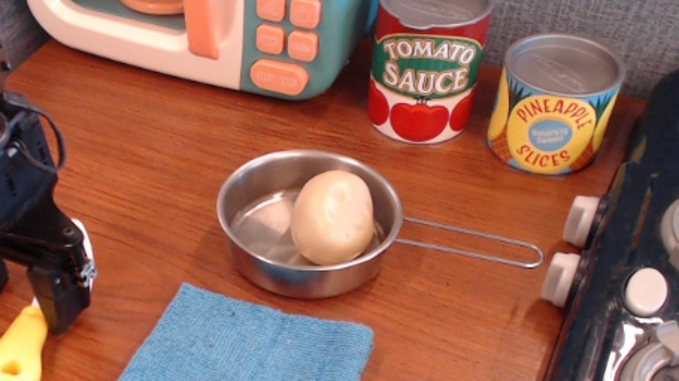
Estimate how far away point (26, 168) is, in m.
0.42
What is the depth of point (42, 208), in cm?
42.7
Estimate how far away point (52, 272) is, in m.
0.42
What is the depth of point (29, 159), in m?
0.42
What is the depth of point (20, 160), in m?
0.41
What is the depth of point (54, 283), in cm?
42.2
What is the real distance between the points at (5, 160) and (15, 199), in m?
0.02
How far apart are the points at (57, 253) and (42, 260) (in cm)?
0.9
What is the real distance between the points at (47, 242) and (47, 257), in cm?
1.4
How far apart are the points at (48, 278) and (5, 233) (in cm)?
2.8
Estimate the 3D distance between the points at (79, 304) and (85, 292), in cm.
0.7
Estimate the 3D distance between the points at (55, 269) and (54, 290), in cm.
1.1
